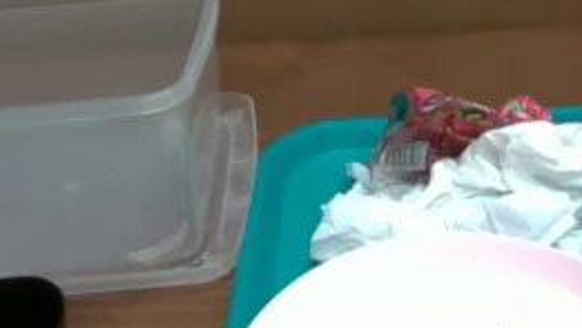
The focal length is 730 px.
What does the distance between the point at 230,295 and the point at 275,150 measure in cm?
12.5

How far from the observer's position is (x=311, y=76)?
0.549 m

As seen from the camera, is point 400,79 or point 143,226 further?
point 400,79

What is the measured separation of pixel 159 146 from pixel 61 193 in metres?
0.056

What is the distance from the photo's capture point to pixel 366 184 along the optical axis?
1.266 feet

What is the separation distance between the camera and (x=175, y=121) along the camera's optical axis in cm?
32.3

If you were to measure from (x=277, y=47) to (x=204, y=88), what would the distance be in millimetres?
243

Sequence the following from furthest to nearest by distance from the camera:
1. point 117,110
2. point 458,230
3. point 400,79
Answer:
point 400,79, point 458,230, point 117,110

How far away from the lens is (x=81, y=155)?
32.8 centimetres

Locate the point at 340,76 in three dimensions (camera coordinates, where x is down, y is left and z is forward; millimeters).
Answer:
(-66, -37, 544)

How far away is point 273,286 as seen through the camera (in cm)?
35.3

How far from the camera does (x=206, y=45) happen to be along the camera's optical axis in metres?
0.361

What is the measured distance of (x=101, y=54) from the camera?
1.576ft

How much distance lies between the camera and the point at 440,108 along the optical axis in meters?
0.364

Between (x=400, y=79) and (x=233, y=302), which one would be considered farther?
(x=400, y=79)

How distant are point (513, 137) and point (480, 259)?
0.069 m

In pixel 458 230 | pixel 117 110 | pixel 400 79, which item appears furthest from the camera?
pixel 400 79

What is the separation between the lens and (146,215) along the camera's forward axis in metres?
0.351

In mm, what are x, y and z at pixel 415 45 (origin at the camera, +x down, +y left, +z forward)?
(-95, -100, 577)

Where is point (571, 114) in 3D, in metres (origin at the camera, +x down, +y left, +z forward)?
(-0.030, -0.172, 0.437)

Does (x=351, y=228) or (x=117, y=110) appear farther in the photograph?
(x=351, y=228)

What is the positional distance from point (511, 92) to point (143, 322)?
11.71 inches

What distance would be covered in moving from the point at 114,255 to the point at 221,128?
0.132 metres
